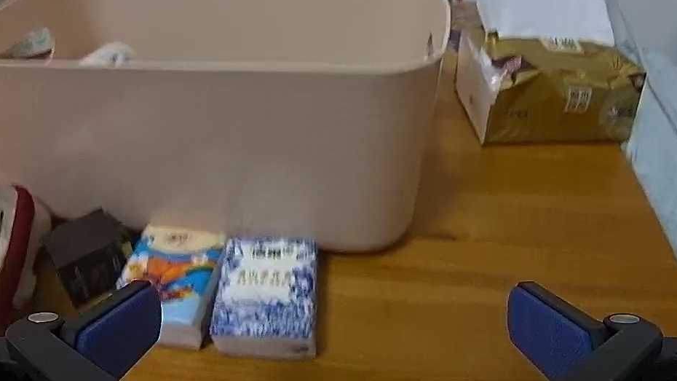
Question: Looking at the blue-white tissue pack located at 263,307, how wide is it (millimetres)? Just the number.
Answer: 47

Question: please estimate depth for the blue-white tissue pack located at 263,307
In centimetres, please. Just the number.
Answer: 24.4

